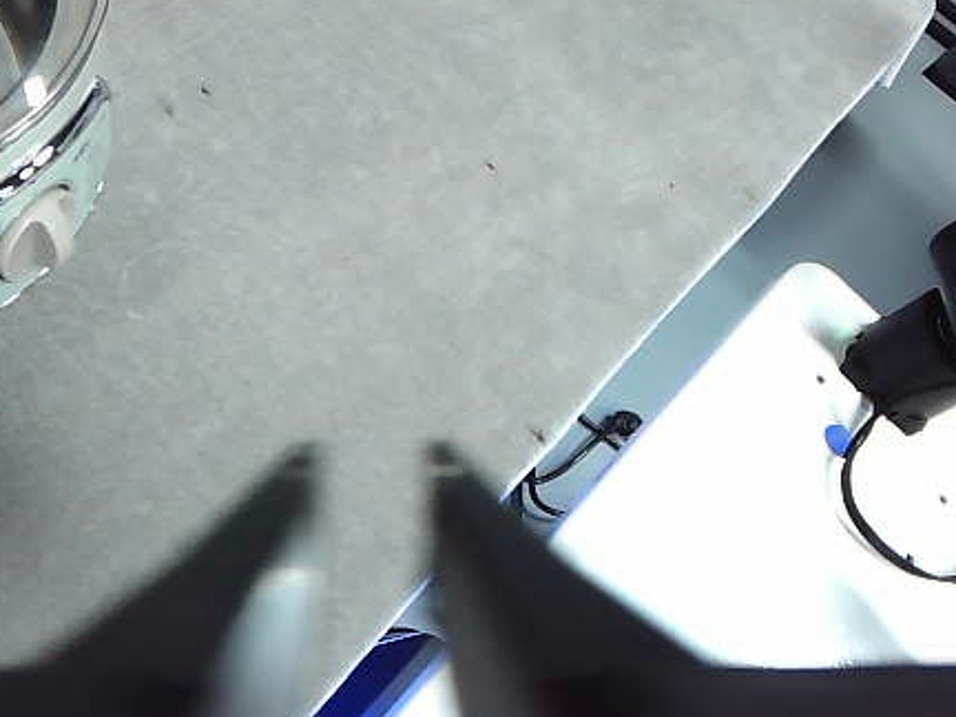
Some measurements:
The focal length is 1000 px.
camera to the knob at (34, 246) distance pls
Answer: approximately 35.3 cm
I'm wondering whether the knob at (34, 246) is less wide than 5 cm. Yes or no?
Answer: yes
